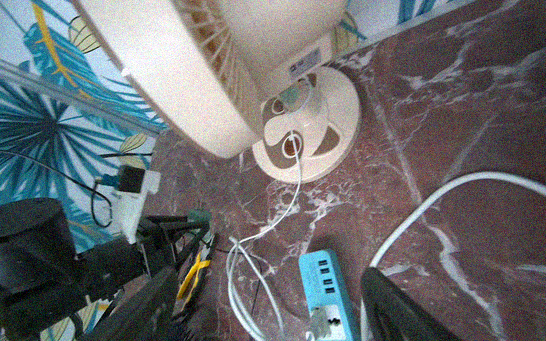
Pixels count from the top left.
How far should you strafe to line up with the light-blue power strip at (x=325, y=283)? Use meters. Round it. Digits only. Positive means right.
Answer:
0.08
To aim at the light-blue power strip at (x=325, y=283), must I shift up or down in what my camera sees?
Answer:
down
